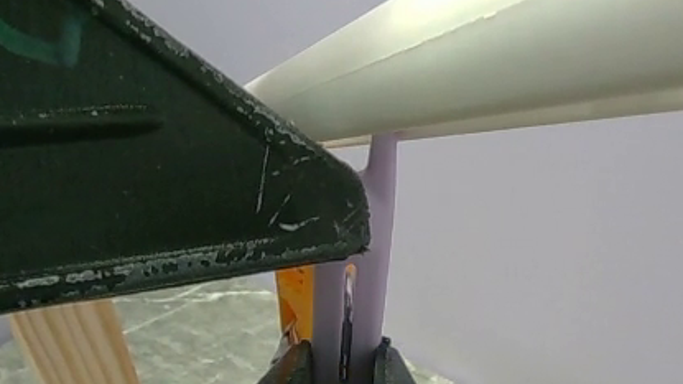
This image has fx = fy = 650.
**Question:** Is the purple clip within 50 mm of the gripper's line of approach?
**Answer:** yes

